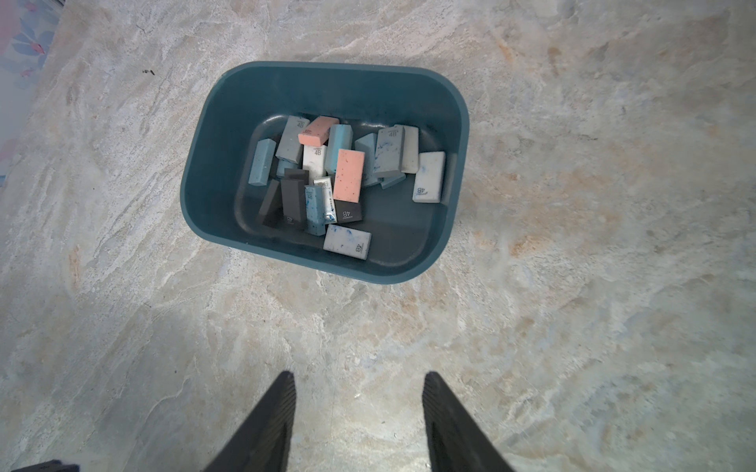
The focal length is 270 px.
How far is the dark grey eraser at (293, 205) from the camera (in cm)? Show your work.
Physical size ≈ 4.4 cm
Edges: (293, 226), (294, 179)
Size in pixels = √((294 - 293)² + (226 - 179)²) = 47 px
Distance from the camera = focal length × physical size / size in pixels = 270 × 4.4 / 47 = 25.3 cm
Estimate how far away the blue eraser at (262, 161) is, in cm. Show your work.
Physical size ≈ 4.7 cm
Edges: (257, 185), (267, 138)
Size in pixels = √((267 - 257)² + (185 - 138)²) = 48 px
Distance from the camera = focal length × physical size / size in pixels = 270 × 4.7 / 48 = 26.4 cm
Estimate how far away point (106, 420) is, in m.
0.302
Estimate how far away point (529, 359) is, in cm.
22.1
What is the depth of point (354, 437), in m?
0.241
